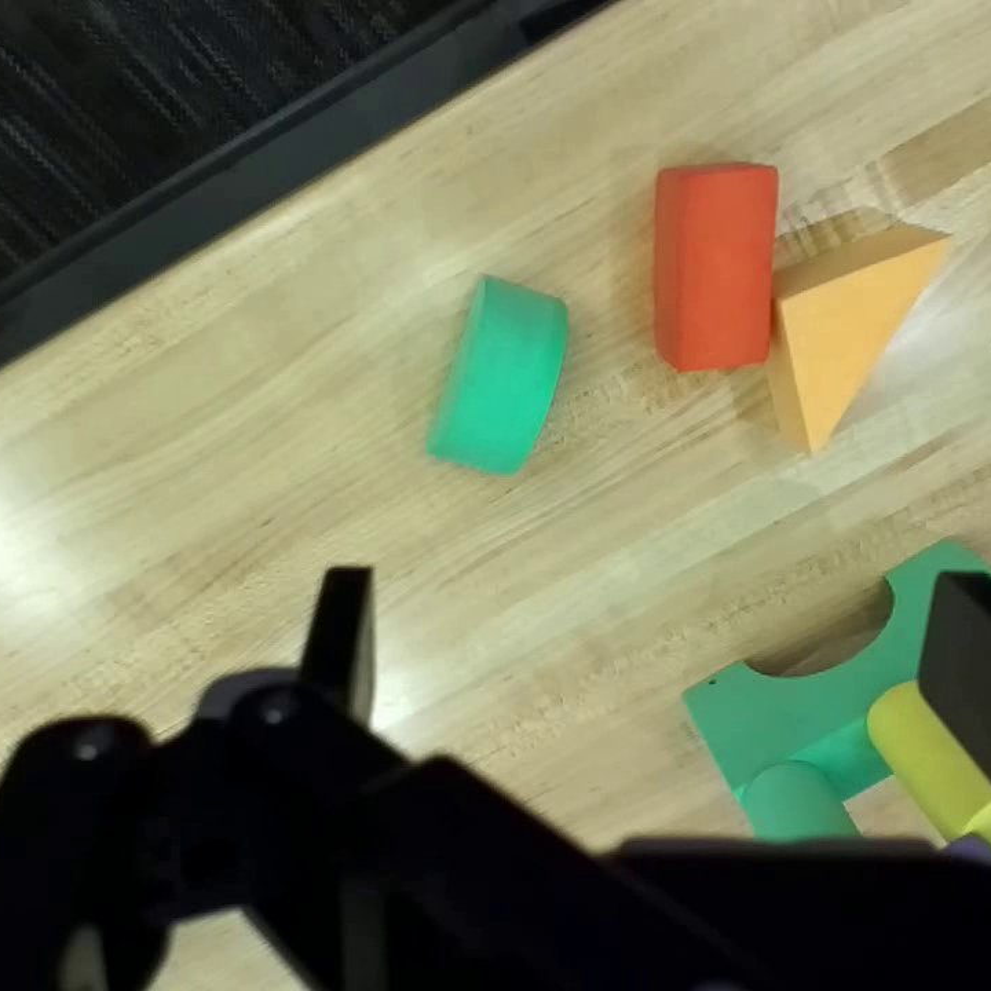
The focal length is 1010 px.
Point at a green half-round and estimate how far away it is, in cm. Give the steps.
Pixel: (500, 373)
Edges: (474, 470), (530, 289)
Span in pixels = √((530 − 474)² + (470 − 289)²) = 189 px
Physical span ≈ 7.7 cm
Depth = focal length × physical span / span in pixels = 1010 × 7.7 / 189 = 41.1 cm
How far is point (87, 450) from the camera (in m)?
0.424
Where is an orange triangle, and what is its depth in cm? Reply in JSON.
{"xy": [856, 325], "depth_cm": 40.2}
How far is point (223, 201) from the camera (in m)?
1.339
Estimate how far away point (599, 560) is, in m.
0.473
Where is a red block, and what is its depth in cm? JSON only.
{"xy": [716, 267], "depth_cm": 38.5}
